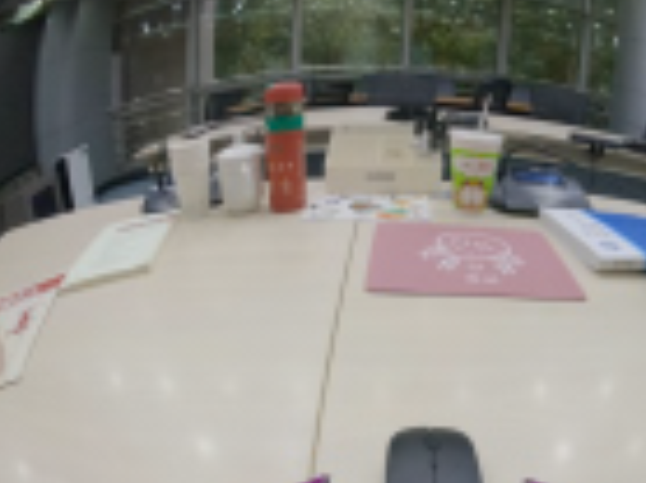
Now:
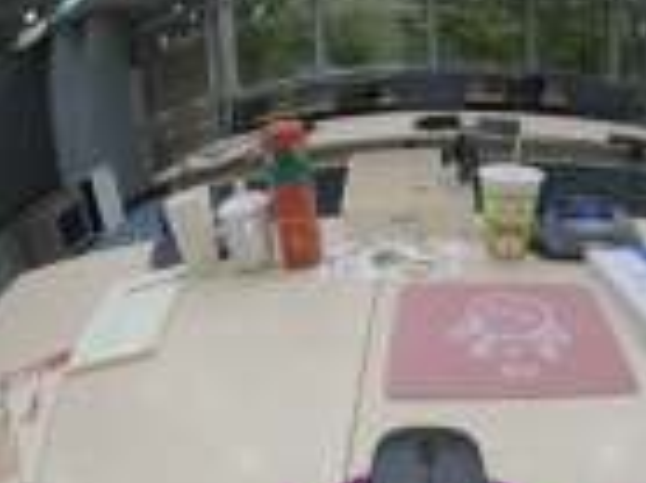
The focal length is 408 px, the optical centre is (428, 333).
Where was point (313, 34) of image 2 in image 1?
[291, 30]
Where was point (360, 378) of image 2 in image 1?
[342, 281]
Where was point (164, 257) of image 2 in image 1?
[156, 205]
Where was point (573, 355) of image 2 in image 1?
[528, 273]
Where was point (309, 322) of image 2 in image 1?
[295, 246]
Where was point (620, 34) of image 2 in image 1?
[592, 47]
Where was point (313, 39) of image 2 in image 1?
[290, 35]
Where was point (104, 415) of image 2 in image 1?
[98, 317]
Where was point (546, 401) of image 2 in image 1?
[504, 300]
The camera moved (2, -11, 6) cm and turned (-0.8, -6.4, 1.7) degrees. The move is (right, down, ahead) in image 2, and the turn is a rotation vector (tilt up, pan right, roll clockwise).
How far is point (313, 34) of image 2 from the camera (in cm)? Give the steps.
In image 1: (291, 30)
Lens distortion: too large to triangulate
Depth ≈ 387.8 cm
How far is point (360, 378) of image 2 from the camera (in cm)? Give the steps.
In image 1: (342, 281)
Lens distortion: small
Corrected for the turn = (342, 281) rotated by (0.8, 6.4, -1.7) degrees = (387, 278)
Shift in y = 278 - 378 = -100 px
Pixels from centre = 278 - 333 = -55 px
Depth = (focal length * move down - pixels from centre * move ahead) / shift = (408 * (-11) - (-55) * 6) / (-100) = (-4488 - (-330)) / (-100) = -4158 / (-100) = 41.6 cm
